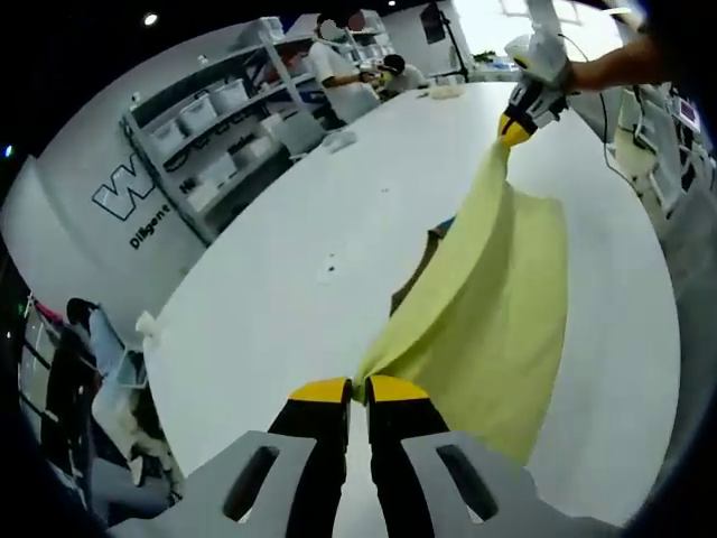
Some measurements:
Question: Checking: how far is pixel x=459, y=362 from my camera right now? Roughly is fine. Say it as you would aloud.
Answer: eight inches

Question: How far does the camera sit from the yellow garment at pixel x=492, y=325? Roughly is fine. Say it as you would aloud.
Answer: nine inches

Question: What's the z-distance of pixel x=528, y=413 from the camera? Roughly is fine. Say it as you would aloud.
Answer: six inches

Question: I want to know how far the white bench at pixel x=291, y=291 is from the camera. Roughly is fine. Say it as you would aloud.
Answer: fifteen inches

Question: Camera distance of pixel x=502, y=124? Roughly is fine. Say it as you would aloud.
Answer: ten inches

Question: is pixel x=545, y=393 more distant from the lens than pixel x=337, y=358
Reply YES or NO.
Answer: NO

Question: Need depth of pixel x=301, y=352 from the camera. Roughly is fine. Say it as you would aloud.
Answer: twelve inches

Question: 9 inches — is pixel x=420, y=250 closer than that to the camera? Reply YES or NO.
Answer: NO

